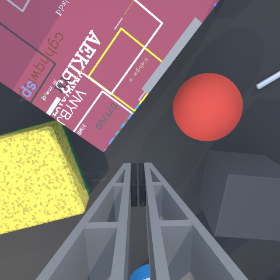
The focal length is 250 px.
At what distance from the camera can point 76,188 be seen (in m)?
0.171

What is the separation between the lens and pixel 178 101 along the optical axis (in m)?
0.150

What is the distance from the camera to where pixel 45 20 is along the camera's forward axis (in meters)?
0.132

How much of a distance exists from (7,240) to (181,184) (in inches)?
6.05

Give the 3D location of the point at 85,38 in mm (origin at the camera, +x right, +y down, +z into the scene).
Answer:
(-30, -55, 135)

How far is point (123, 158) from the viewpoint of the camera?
19.2cm

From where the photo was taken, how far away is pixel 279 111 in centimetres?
18.3

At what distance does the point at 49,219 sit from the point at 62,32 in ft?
0.403

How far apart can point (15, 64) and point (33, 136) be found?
0.044 meters

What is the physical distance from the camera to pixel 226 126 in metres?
0.144

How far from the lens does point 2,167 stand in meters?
0.163

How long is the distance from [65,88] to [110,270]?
0.354ft

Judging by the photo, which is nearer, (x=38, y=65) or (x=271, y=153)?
(x=38, y=65)

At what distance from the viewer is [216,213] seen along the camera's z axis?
0.534 feet

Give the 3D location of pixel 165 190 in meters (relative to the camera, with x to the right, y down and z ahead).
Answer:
(0.008, 0.016, 0.079)

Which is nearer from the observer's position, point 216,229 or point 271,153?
point 216,229

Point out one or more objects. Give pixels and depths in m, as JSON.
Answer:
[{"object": "ball", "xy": [207, 107], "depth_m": 0.139}, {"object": "sponge", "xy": [17, 181], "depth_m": 0.167}, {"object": "block", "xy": [246, 195], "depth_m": 0.153}]

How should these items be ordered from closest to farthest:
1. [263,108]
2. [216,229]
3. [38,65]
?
[38,65] → [216,229] → [263,108]
